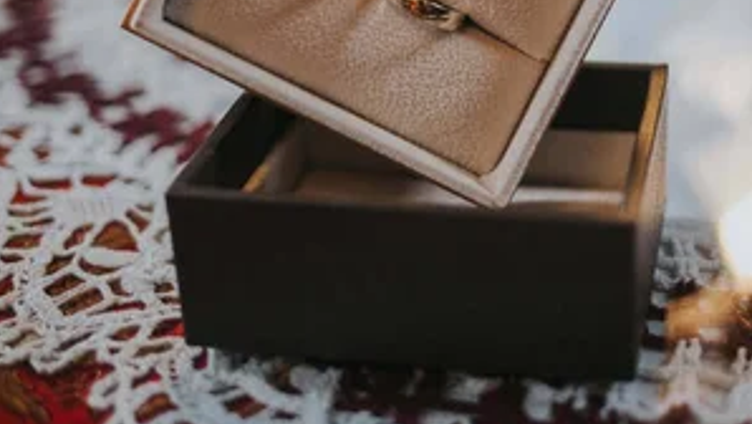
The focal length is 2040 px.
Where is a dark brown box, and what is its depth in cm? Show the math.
Location: (430, 246)
Endpoints: (177, 256), (657, 230)
Size in pixels = sqrt((657 - 177)^2 + (256 - 230)^2) = 481 px
True size ≈ 9.2 cm
Distance = focal length * true size / size in pixels = 2040 * 9.2 / 481 = 39.0 cm
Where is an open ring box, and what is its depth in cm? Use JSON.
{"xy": [402, 102], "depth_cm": 39.8}
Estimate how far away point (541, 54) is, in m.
0.399
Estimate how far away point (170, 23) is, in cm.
39.3
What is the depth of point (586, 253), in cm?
37.9
